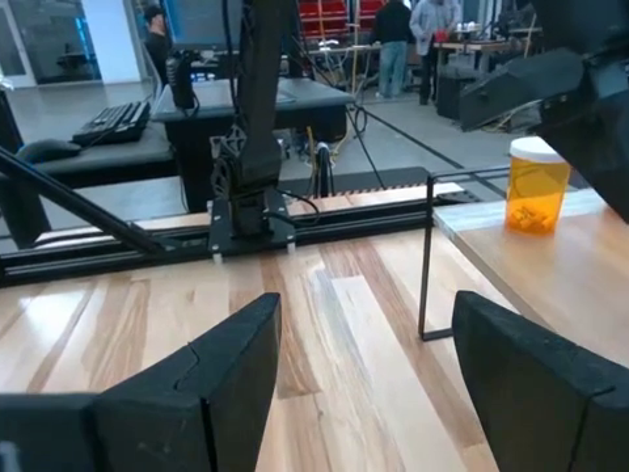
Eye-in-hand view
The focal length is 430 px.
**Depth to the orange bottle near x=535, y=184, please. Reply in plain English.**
It's about 31 centimetres away.

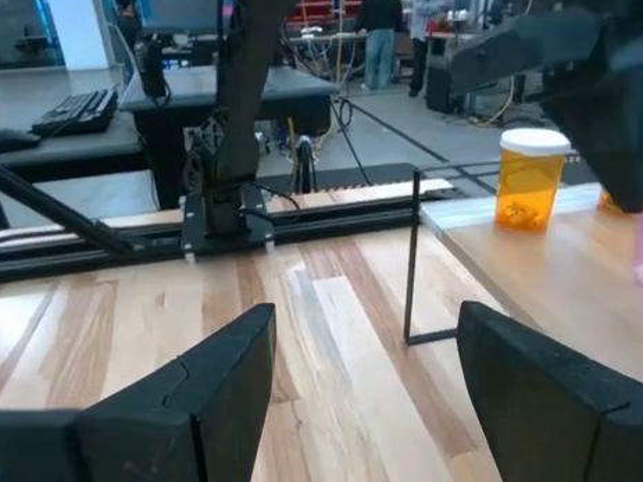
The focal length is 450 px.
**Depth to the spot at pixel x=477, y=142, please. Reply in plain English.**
It's about 391 centimetres away.

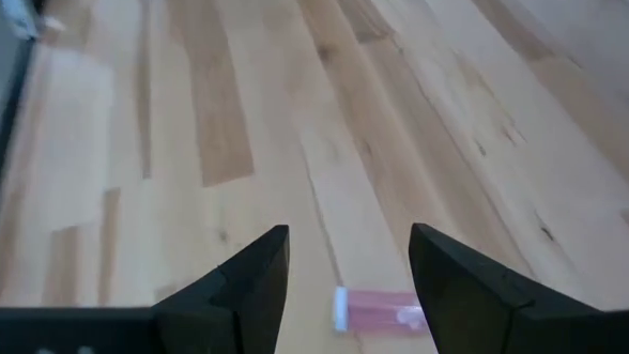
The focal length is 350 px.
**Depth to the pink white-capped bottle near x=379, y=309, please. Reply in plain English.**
It's about 22 centimetres away.

